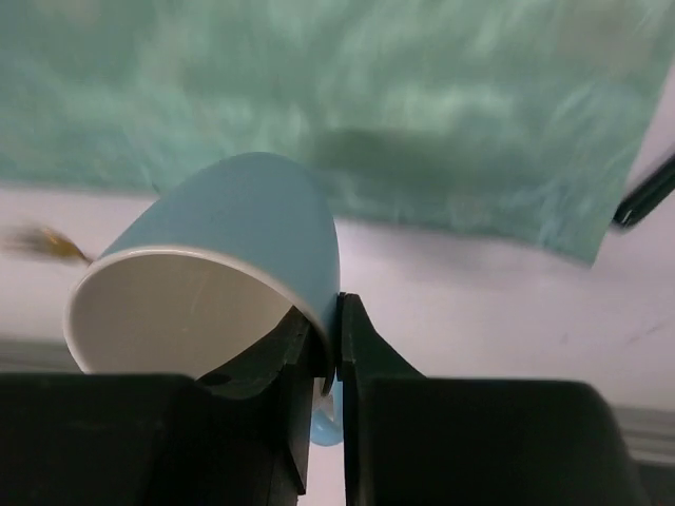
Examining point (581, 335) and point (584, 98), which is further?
point (581, 335)

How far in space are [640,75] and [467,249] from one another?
13.9 cm

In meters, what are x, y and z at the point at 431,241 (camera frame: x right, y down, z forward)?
(0.059, -0.006, 0.291)

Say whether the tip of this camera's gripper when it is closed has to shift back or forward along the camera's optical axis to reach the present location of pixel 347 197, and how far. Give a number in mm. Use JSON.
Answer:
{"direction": "forward", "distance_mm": 134}

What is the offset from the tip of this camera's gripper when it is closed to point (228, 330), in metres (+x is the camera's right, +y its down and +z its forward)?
(-0.043, 0.014, 0.022)

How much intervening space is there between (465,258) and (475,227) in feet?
0.082

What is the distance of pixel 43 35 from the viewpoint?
26.2cm

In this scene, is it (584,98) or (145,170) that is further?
(145,170)

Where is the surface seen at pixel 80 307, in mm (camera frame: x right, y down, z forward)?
(-80, 17, 123)

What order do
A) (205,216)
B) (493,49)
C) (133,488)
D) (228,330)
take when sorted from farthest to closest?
(493,49), (228,330), (205,216), (133,488)

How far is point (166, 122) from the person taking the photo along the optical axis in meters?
0.273

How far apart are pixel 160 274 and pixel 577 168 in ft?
0.777

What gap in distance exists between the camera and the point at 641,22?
0.216m

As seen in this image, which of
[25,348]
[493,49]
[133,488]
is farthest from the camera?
[25,348]

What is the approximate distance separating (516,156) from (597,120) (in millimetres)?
48

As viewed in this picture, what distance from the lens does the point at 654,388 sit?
316 mm

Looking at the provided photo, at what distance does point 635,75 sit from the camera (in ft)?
0.742

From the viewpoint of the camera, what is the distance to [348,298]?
13.7 cm

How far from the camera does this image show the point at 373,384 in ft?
0.113

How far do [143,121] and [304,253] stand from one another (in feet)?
0.695

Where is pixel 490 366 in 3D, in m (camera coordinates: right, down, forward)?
(0.115, 0.093, 0.330)

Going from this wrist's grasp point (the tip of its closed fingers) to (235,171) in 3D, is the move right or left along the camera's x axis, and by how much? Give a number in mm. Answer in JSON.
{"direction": "left", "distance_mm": 34}

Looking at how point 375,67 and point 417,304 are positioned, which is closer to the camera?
point 375,67

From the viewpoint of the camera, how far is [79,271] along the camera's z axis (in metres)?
0.351

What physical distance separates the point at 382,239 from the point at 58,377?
0.874ft

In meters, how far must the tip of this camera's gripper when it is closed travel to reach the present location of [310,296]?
0.033

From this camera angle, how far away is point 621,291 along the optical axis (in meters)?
0.285
